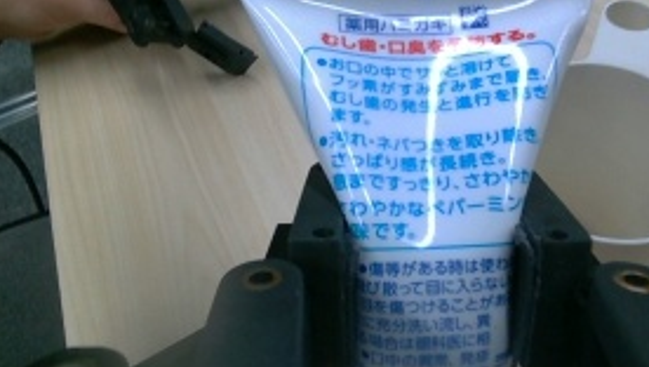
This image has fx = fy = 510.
1. Compute the depth of point <189, 90> in camera coordinates.
35.3 centimeters.
2. Compute the depth of the cup located at <638, 168> in camera coordinates.
19.4 centimeters.
3. Compute the depth of point <598, 38> in camera coordinates.
30.7 centimeters.
4. Compute the depth of point <17, 358> in camera coordinates.
34.7 centimeters.
5. Compute the depth of point <231, 62> in camera coordinates.
33.3 centimeters.
6. Compute the depth of point <154, 335> in camera coordinates.
25.5 centimeters.
7. How far away from the viewer does point <520, 227> sit?
8.1 centimeters.
